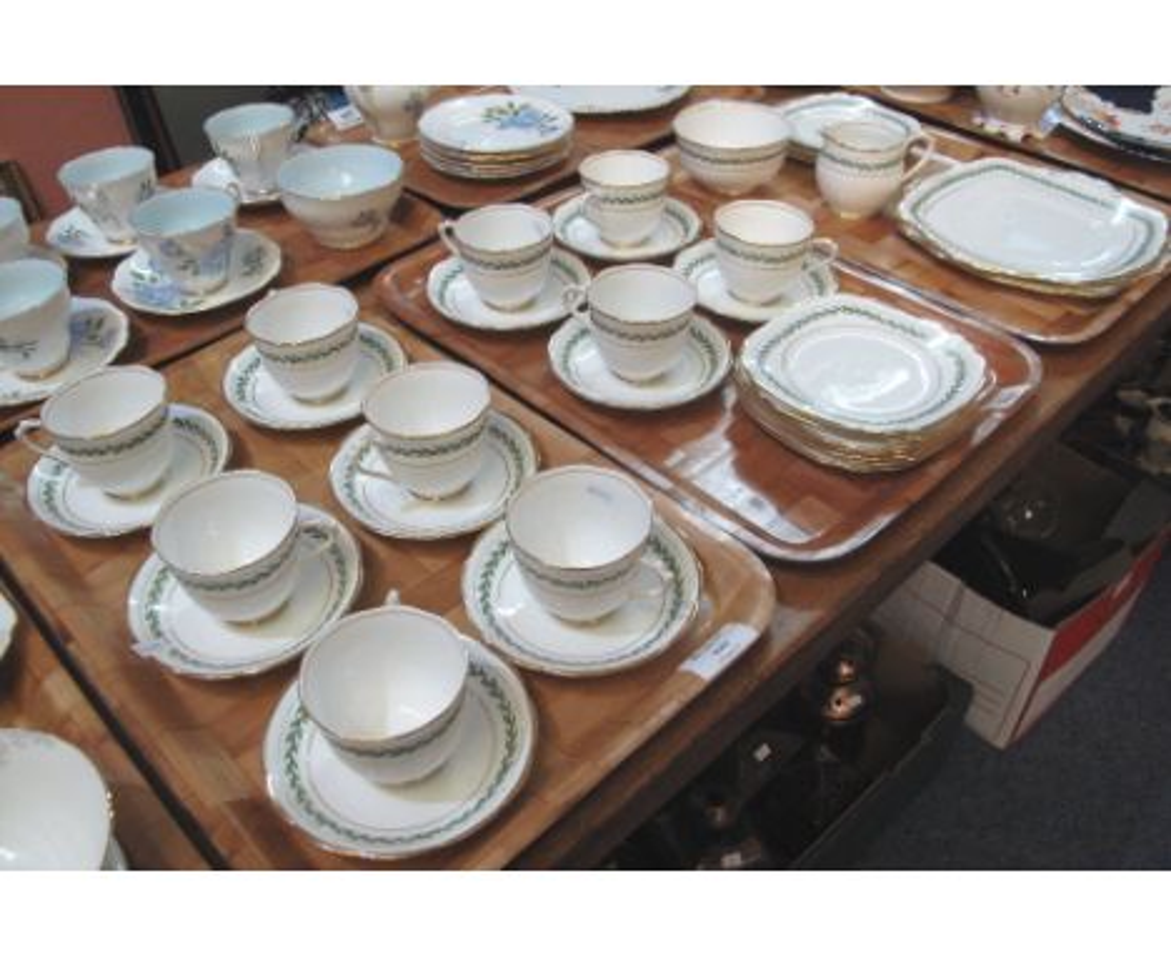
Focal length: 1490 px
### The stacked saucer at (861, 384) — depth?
99.2 cm

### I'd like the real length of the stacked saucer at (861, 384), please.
16.3 cm

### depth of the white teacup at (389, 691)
82.9 cm

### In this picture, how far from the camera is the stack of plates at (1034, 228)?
115.7 cm

